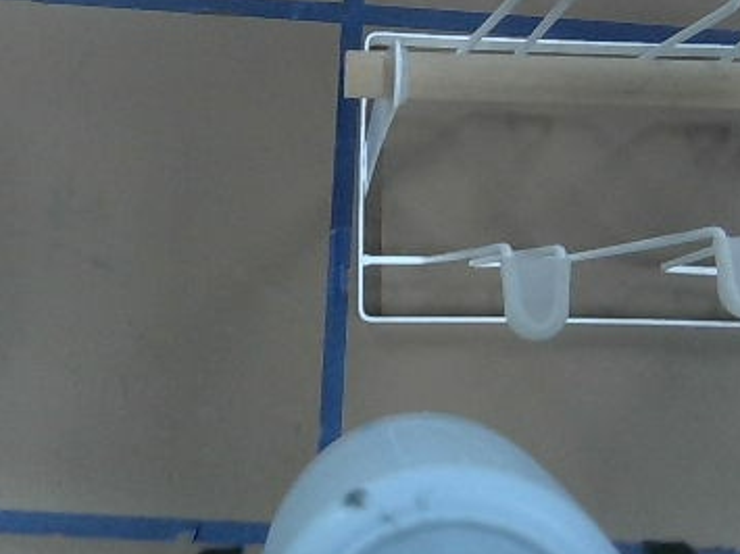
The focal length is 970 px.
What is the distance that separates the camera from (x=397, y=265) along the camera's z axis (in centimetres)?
44.0

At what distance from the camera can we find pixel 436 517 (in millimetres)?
138

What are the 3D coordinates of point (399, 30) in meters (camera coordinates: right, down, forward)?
(0.014, -0.116, 0.451)

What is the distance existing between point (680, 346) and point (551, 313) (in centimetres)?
18.4

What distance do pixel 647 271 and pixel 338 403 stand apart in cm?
15.4

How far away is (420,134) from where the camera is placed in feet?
1.466

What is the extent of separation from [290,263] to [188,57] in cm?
10.7

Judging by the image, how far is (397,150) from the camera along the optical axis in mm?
446

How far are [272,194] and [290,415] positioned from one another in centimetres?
10.0

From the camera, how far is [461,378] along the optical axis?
1.441ft

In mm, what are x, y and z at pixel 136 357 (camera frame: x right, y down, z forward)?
(-104, 36, 433)

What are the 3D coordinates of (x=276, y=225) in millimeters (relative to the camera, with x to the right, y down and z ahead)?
(-43, -23, 441)

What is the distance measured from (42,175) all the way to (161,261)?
67 millimetres

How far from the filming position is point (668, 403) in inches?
17.42

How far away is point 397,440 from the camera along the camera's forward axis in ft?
0.523

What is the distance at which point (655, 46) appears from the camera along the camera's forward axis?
451 mm

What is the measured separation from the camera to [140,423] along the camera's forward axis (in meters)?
0.431

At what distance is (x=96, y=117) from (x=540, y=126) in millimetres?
205
